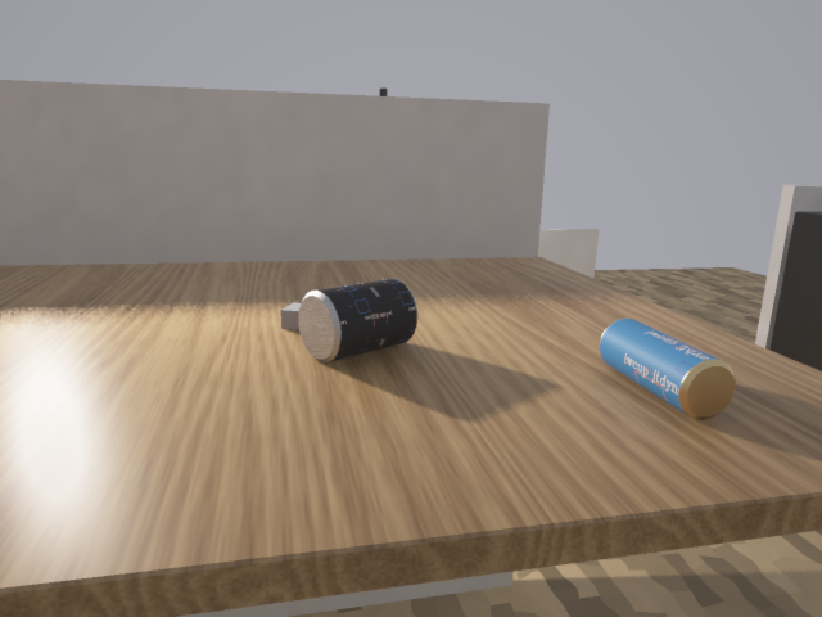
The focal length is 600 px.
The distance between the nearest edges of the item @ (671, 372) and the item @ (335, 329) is 19.0cm.
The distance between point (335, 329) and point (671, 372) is 30.3cm.
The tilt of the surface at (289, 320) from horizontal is 90°.
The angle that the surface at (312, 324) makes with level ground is 90°.
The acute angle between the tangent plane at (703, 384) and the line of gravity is 0°.
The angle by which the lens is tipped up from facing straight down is 75°.
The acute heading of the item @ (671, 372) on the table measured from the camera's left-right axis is 77°.
